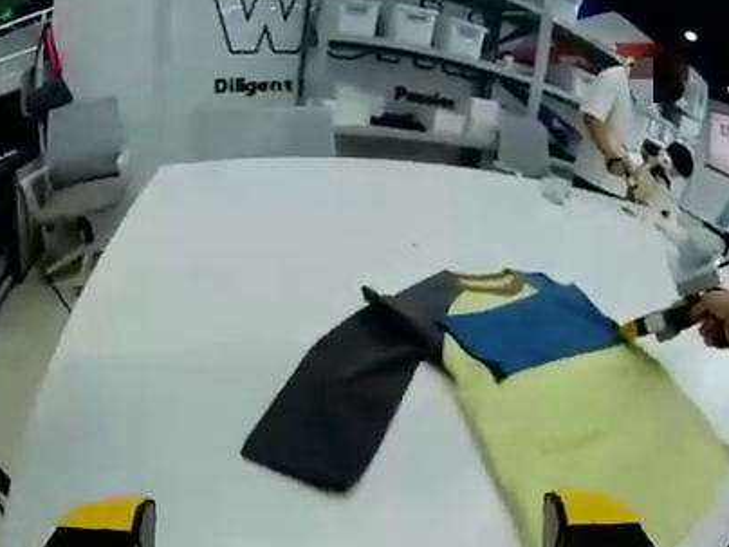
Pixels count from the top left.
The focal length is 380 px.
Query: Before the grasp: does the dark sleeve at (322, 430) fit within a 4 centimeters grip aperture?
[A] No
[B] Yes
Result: [A] No
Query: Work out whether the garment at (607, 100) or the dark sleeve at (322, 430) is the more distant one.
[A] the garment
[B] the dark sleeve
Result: [A] the garment
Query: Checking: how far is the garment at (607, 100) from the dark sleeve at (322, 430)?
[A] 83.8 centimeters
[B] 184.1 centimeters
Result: [B] 184.1 centimeters
